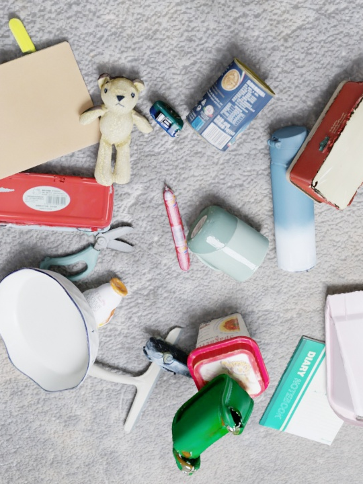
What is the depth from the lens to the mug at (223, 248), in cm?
96.0
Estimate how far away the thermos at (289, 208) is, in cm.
93.4
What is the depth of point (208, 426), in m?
0.886
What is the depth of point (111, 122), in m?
0.843
